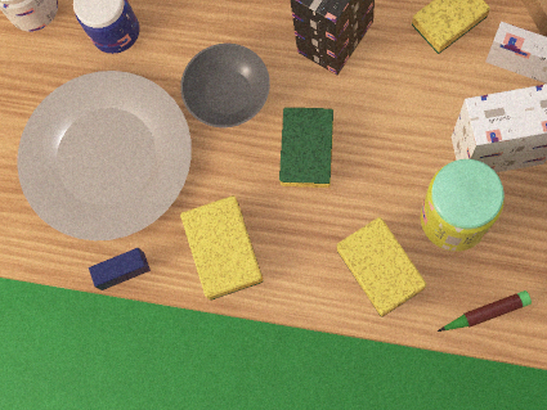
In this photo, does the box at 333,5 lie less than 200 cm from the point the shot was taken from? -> Yes
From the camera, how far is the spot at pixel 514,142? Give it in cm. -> 106.6 cm
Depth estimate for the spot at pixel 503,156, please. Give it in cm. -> 112.3 cm
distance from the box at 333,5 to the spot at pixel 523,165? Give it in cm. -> 32.3 cm
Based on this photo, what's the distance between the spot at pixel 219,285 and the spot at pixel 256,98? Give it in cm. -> 25.5 cm
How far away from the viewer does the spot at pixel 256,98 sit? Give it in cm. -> 123.6 cm
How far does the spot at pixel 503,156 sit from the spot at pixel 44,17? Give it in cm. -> 63.8 cm
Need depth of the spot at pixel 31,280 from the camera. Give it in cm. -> 122.0 cm
